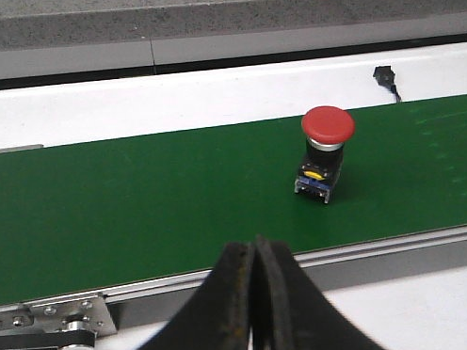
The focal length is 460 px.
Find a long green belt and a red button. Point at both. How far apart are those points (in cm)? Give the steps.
Long green belt: pixel (97, 214), depth: about 36.9 cm
Red button: pixel (327, 125), depth: about 32.1 cm
Gap in the image plane: about 18.8 cm
Depth gap = 36.9 - 32.1 = 4.8 cm
Straight-line distance = sqrt(gap in the image plane^2 + depth gap^2) = sqrt(18.8^2 + 4.8^2) = 19.4 cm
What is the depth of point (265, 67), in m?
0.61
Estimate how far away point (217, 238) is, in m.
0.36
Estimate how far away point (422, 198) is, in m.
0.39
